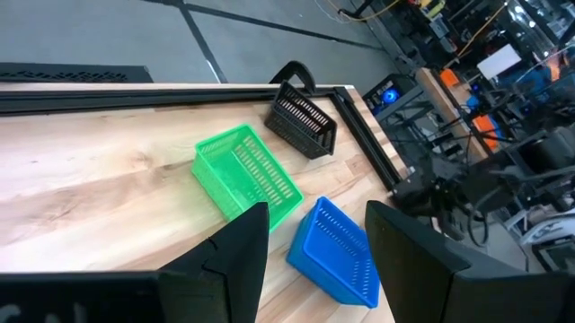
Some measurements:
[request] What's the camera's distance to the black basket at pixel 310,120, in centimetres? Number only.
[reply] 65.5
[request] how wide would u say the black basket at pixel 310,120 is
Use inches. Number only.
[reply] 6.3
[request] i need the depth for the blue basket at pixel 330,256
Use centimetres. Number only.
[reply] 49.8
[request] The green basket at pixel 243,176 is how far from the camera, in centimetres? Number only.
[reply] 47.6
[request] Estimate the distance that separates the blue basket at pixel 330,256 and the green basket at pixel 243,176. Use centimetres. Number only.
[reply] 20.1
